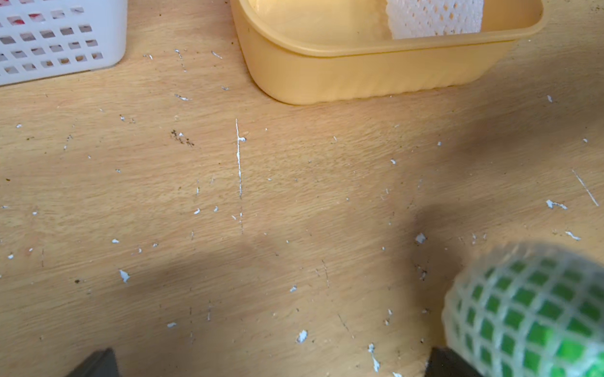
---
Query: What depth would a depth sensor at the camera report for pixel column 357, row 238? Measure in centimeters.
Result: It's 22.1 centimetres away.
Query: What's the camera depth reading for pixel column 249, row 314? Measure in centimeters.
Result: Its depth is about 18.6 centimetres.
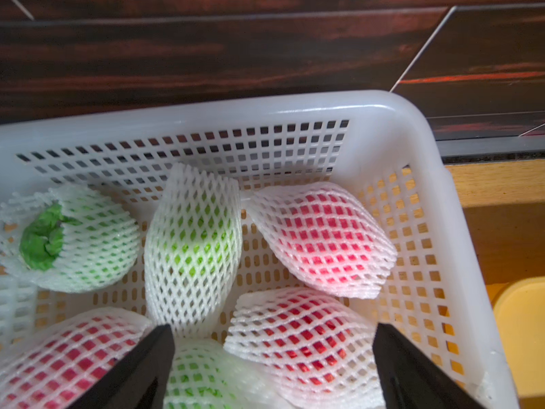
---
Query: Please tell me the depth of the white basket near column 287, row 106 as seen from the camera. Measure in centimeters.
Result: Roughly 16.2 centimetres from the viewpoint.
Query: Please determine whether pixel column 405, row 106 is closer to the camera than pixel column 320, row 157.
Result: Yes
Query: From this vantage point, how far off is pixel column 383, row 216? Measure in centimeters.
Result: Roughly 19.4 centimetres.
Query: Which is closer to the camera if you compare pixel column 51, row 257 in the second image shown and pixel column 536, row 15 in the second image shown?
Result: Going with pixel column 536, row 15 in the second image shown.
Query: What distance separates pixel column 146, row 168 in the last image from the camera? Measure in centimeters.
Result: 19.1 centimetres or so.
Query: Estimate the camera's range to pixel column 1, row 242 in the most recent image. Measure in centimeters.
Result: Maybe 17.0 centimetres.
